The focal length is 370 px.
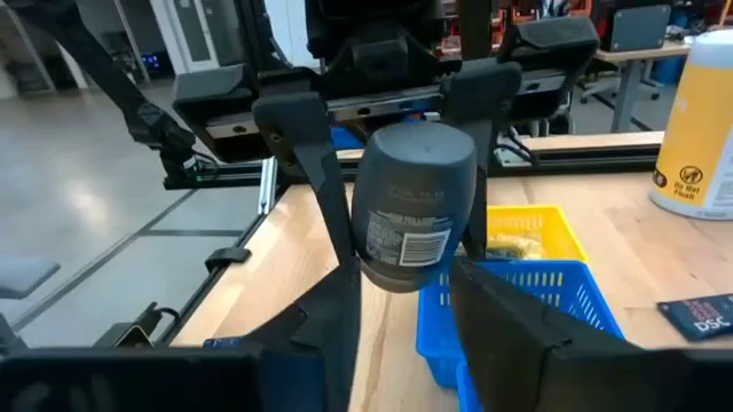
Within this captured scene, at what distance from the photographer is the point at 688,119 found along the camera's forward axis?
0.444 m

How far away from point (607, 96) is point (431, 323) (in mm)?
4145

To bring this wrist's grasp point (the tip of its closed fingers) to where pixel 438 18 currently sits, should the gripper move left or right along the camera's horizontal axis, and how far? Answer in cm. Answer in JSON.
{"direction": "right", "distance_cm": 1.9}

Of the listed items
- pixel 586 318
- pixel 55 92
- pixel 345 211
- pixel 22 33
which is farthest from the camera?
pixel 55 92

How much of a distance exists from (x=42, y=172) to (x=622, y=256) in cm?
474.2

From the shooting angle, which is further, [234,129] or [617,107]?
[617,107]

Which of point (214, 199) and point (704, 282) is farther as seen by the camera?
point (214, 199)

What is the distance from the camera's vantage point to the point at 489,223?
45.9 cm

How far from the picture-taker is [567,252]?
38.5 centimetres

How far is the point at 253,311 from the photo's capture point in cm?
42.2

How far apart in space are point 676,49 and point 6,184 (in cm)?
510.3

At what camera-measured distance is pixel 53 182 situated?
131.81 inches

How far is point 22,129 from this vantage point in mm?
4832

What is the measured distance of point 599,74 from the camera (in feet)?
11.949

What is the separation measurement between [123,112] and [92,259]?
76.23 inches

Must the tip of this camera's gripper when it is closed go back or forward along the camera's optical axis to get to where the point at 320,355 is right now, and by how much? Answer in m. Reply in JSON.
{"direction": "back", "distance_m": 0.052}

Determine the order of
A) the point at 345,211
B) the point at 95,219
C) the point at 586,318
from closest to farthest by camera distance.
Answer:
the point at 345,211 < the point at 586,318 < the point at 95,219

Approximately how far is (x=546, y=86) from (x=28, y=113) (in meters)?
6.593

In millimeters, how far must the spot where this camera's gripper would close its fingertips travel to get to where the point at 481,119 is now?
84

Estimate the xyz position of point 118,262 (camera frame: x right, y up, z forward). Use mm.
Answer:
(-1425, -312, 2092)

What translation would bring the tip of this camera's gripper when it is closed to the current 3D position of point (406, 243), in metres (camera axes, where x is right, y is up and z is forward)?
(0.001, 0.008, 0.002)

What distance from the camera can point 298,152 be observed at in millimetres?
157

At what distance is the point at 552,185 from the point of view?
0.594 metres

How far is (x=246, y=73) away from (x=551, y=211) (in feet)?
1.274

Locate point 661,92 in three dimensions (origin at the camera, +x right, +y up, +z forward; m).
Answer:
(2.926, 1.158, 3.655)

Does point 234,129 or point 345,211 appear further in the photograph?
point 234,129

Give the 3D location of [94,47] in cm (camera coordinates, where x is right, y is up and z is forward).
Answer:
(-46.9, 27.5, 62.8)
